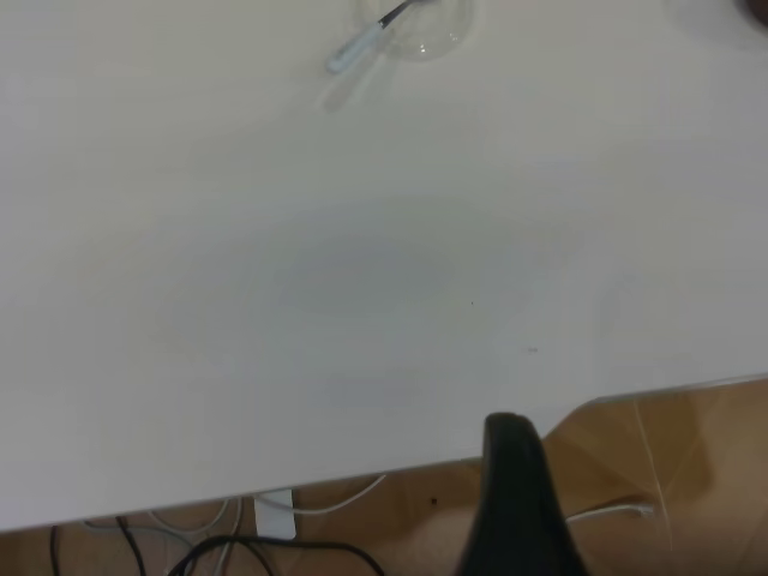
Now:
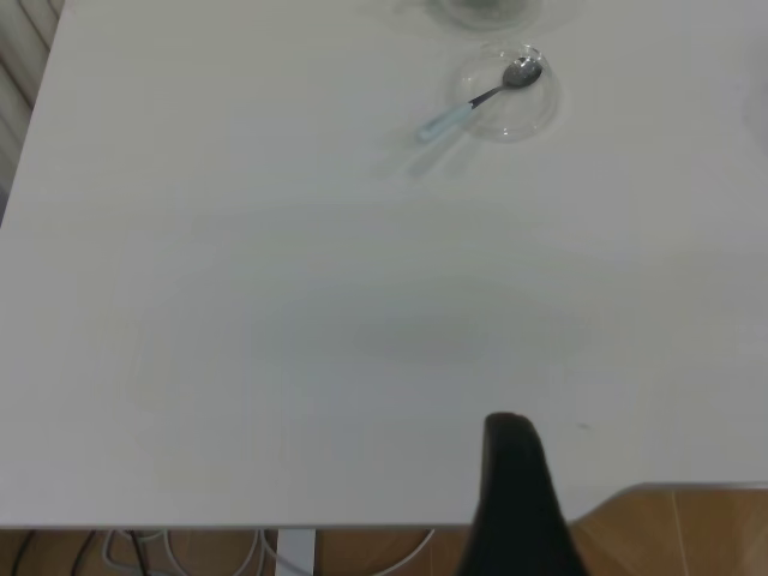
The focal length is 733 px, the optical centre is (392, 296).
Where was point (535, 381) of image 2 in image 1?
[484, 310]
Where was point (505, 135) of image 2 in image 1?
[423, 52]
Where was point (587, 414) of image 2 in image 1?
[538, 336]
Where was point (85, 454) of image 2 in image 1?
[29, 452]
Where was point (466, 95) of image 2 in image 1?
[374, 14]
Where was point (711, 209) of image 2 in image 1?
[640, 107]
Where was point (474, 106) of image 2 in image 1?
[385, 25]
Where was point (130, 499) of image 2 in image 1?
[85, 492]
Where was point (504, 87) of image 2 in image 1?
[414, 0]
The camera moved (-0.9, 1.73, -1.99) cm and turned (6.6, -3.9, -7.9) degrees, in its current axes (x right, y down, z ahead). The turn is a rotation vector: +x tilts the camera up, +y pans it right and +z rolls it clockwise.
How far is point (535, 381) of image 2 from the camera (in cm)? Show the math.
In image 1: (484, 310)
Lens distortion: small
Corrected for the turn = (484, 310) rotated by (-6.6, 3.9, 7.9) degrees = (528, 412)
Parallax in y = 412 − 381 = 31 px
Pixels from centre = 412 − 296 = 116 px
Depth = (focal length × move down − pixels from centre × move ahead) / parallax = (733 × 1.73 − 116 × (-1.99)) / 31 = (1268.09 − (-230.84)) / 31 = 1498.93 / 31 = 48.4 cm
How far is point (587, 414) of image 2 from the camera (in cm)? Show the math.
In image 1: (538, 336)
Lens distortion: small
Corrected for the turn = (538, 336) rotated by (-6.6, 3.9, 7.9) degrees = (580, 447)
Parallax in y = 447 − 414 = 33 px
Pixels from centre = 447 − 296 = 151 px
Depth = (focal length × move down − pixels from centre × move ahead) / parallax = (733 × 1.73 − 151 × (-1.99)) / 33 = (1268.09 − (-300.49)) / 33 = 1568.58 / 33 = 47.5 cm
